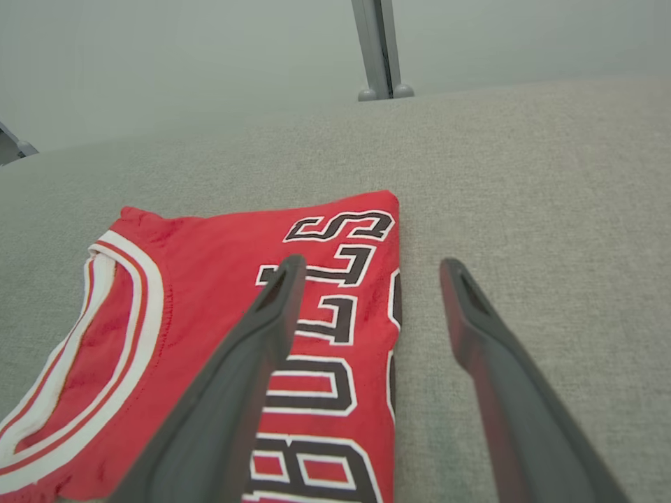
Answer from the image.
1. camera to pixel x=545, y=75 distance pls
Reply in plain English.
The depth at pixel x=545, y=75 is 54.4 centimeters.
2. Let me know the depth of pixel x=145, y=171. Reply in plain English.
Along the camera's viewing axis, pixel x=145, y=171 is 38.7 centimeters out.
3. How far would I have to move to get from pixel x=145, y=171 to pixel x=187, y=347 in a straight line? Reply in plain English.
Going straight from pixel x=145, y=171 to pixel x=187, y=347 covers 26.7 centimeters.
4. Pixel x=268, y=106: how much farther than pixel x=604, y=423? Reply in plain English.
Depth-wise, pixel x=268, y=106 exceeds pixel x=604, y=423 by 59.2 centimeters.
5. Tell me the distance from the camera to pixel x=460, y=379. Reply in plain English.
The picture puts pixel x=460, y=379 at a depth of 16.5 centimeters.
